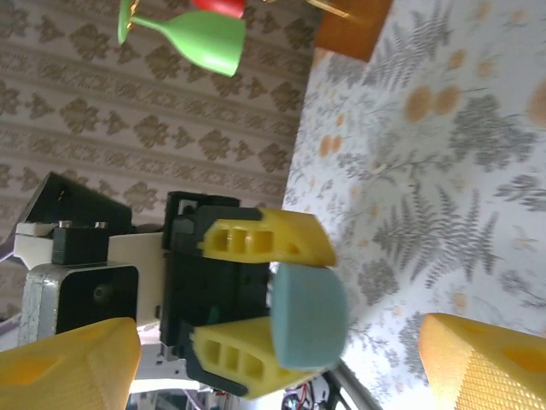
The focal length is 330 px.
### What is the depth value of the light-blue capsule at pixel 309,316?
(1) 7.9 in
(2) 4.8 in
(2)

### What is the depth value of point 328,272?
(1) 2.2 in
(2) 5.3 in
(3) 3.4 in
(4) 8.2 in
(2)

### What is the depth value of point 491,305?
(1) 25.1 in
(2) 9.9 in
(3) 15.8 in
(2)

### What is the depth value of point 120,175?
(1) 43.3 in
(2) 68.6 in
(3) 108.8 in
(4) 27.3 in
(4)

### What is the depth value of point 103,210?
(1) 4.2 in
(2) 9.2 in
(2)

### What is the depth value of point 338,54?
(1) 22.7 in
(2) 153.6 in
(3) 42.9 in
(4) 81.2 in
(1)

